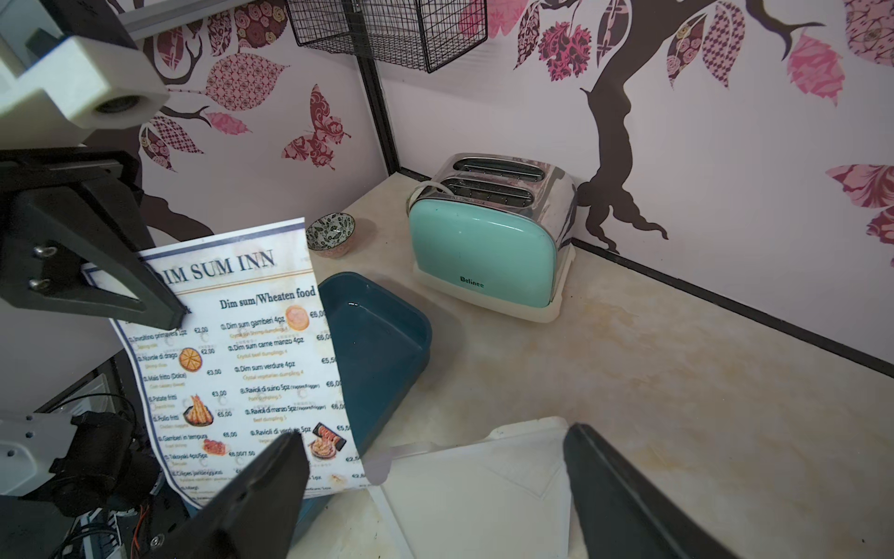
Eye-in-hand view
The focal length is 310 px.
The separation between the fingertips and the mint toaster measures 379 millimetres.
